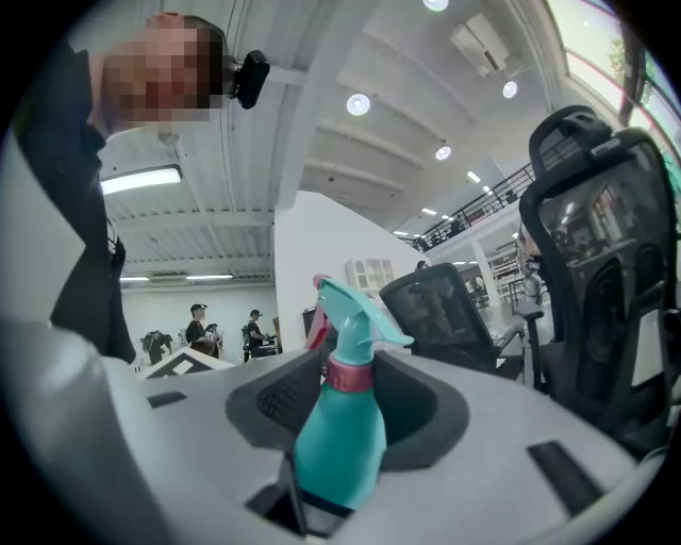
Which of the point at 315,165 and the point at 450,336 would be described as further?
the point at 315,165

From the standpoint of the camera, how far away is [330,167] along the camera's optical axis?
383.3 cm

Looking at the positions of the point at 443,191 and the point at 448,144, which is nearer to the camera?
the point at 448,144

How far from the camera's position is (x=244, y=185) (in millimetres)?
1831

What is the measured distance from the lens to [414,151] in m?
3.805

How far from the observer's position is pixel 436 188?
15.579 feet

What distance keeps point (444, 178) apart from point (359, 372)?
6.250 meters

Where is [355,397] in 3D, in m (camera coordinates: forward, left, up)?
(0.093, -0.007, -0.086)

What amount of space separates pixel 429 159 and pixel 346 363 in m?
5.772

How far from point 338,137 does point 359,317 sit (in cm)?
443.4

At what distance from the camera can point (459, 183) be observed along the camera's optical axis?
14.709 feet

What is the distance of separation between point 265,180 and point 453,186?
5813mm

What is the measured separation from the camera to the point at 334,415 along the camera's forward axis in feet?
0.295

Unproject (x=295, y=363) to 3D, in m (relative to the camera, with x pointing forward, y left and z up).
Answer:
(0.081, 0.028, -0.052)

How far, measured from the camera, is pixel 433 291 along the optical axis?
1.801ft

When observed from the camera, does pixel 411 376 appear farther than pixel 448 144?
No

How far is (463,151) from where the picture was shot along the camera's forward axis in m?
3.566

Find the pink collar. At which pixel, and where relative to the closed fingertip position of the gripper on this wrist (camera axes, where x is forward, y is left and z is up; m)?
(349, 375), offset (-0.011, -0.010, -0.016)
